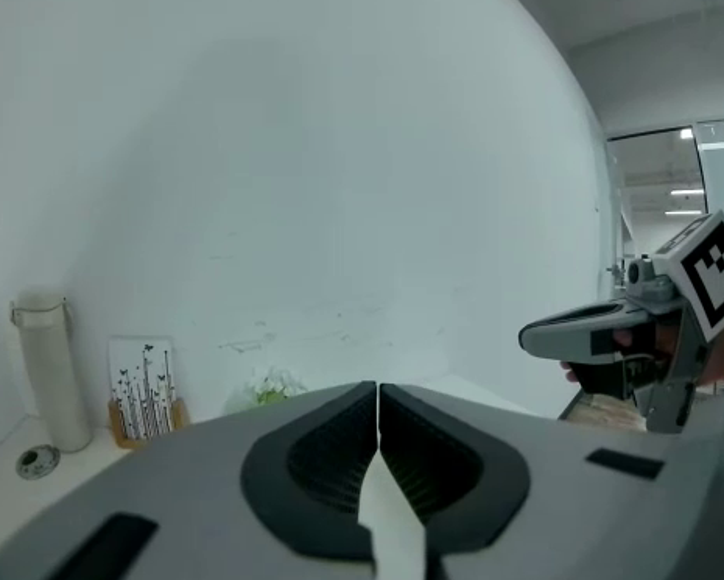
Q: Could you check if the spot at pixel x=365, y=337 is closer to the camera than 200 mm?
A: Nope
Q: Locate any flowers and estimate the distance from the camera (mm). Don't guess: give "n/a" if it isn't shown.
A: x=271, y=387, 324 mm
